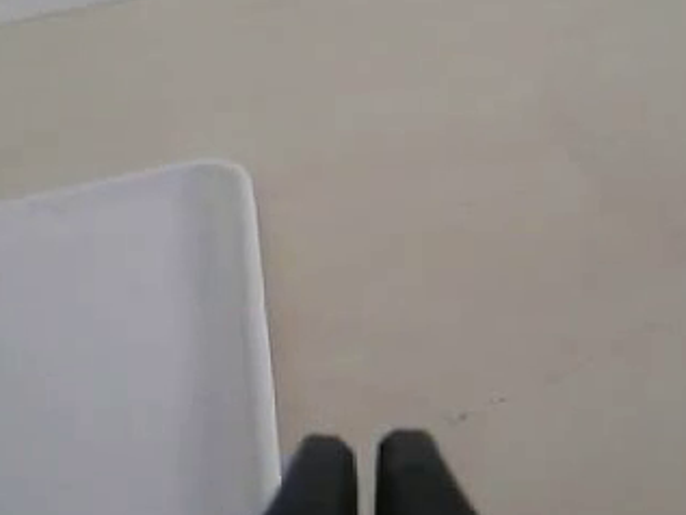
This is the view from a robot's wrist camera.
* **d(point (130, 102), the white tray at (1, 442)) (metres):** 0.235
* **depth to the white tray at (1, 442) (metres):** 0.386
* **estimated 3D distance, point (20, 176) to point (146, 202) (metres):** 0.083
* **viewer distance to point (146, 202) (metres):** 0.486
